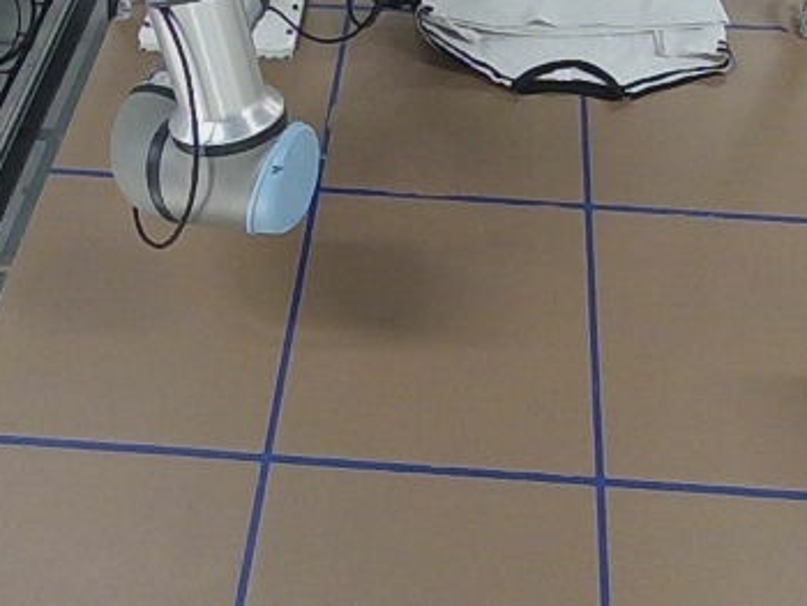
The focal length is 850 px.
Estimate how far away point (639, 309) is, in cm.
114.0
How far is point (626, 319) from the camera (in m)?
1.132
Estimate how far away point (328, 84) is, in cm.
137.6
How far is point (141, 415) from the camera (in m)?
1.055
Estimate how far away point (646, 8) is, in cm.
147.7
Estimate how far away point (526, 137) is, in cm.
131.4
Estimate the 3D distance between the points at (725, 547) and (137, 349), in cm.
75.6
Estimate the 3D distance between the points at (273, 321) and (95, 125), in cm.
45.8
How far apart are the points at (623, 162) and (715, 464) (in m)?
0.467
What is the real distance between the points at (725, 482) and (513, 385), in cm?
27.3
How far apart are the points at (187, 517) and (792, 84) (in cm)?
111.0
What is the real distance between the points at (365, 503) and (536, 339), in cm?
30.2
